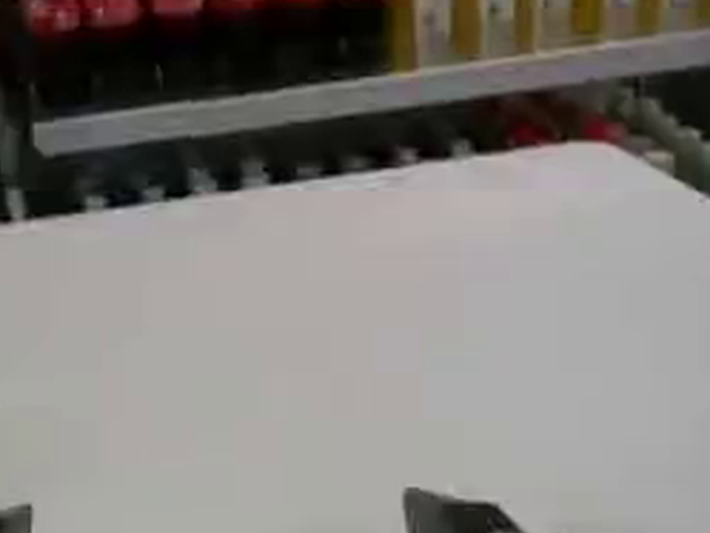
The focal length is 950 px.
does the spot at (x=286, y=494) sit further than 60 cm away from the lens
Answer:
no
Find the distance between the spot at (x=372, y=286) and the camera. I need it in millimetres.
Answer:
approximately 513 mm
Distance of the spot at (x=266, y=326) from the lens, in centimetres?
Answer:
approximately 47.5 cm
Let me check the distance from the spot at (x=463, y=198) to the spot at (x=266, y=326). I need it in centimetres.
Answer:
approximately 19.8 cm
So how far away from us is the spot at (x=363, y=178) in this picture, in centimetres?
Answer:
approximately 66.2 cm
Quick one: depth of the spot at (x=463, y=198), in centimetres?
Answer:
approximately 62.2 cm
